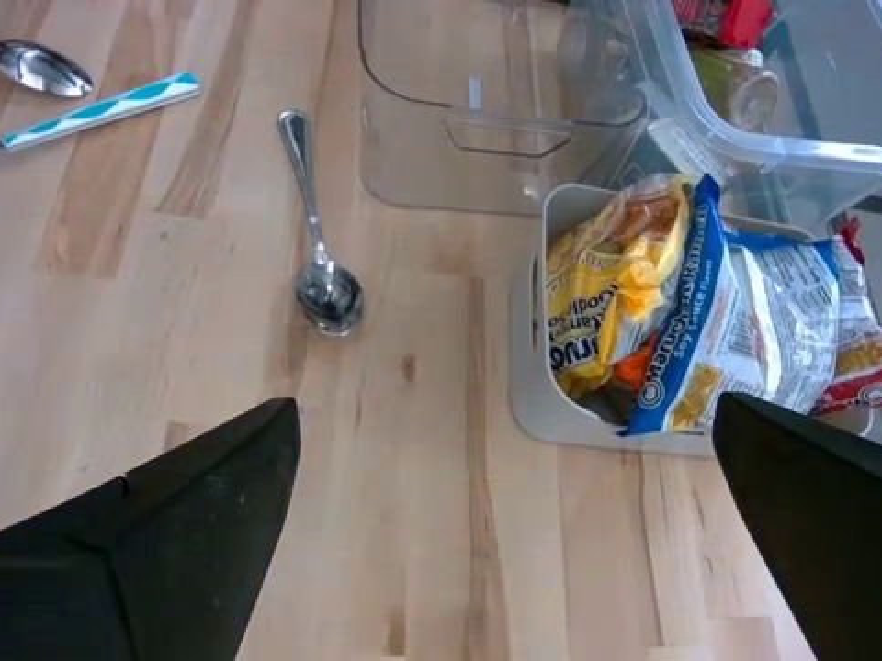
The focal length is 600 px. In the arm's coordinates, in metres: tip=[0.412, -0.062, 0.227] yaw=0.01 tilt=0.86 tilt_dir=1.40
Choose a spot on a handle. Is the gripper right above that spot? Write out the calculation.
Handle: at (177, 89)
Going straight down, the gripper lands at: (392, 565)
Offset right in the image ~ -0.162 m
Offset up in the image ~ 0.288 m
Image right, in the arm's axes = (cos(yaw), sin(yaw)) = (cos(0.01), sin(0.01)) = (1.000, 0.010)
Image up, in the arm's axes = (-sin(yaw), cos(yaw)) = (-0.010, 1.000)
Move = offset right * image right + offset up * image up = -0.162 * (1.000, 0.010) + 0.288 * (-0.010, 1.000) = (-0.165, 0.286) m
Goal = tip + move = (0.412, -0.062) + (-0.165, 0.286) = (0.247, 0.224) m
Length of the move = sqrt((-0.165)**2 + 0.286**2) = 0.330 m
Lined up (within 0.02 m)? 0.330 >= 0.02, so no
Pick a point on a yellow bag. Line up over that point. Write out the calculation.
Yellow bag: at (612, 259)
Going straight down, the gripper lands at: (392, 565)
Offset right in the image ~ 0.095 m
Offset up in the image ~ 0.140 m
Image right, in the arm's axes = (cos(yaw), sin(yaw)) = (cos(0.01), sin(0.01)) = (1.000, 0.010)
Image up, in the arm's axes = (-sin(yaw), cos(yaw)) = (-0.010, 1.000)
Move = offset right * image right + offset up * image up = 0.095 * (1.000, 0.010) + 0.140 * (-0.010, 1.000) = (0.094, 0.141) m
Goal = tip + move = (0.412, -0.062) + (0.094, 0.141) = (0.506, 0.079) m
Length of the move = sqrt(0.094**2 + 0.141**2) = 0.169 m
Lined up already (within 0.02 m)? 0.169 >= 0.02, so no
